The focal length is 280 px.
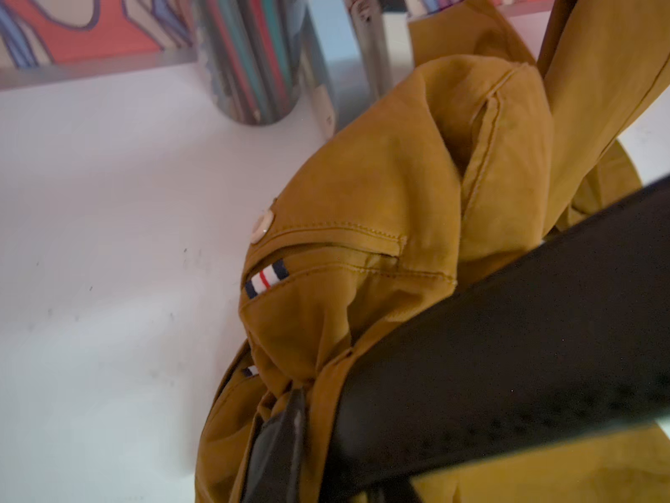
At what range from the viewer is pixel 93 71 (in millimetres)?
250

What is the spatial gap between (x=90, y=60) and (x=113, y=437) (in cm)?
30.1

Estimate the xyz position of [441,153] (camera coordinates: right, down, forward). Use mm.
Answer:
(35, -30, 93)

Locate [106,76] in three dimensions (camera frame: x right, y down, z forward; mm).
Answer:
(-207, -148, 247)

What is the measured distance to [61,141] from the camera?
0.749 feet

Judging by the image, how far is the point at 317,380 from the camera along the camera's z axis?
0.089 metres

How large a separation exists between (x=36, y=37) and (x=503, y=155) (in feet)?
1.191

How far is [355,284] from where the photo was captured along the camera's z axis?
0.305ft

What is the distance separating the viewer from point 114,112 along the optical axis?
241 mm

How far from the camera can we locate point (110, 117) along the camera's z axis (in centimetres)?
24.0

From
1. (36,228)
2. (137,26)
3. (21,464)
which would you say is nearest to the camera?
(21,464)

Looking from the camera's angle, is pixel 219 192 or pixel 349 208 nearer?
pixel 349 208

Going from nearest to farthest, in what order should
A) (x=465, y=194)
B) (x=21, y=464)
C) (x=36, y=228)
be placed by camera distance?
(x=465, y=194), (x=21, y=464), (x=36, y=228)

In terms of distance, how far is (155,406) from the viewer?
0.199m

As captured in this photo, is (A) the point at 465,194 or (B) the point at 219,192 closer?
(A) the point at 465,194

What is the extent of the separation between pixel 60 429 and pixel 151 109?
24.2 centimetres

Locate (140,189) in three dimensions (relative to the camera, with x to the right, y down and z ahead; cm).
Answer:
(-16.3, -4.9, 23.1)

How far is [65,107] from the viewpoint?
0.235m

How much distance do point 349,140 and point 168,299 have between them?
190mm

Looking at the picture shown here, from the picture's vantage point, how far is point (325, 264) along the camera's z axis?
0.308 ft

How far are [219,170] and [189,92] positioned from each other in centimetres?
8.1

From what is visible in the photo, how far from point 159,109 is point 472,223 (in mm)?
281

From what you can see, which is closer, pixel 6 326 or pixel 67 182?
pixel 6 326
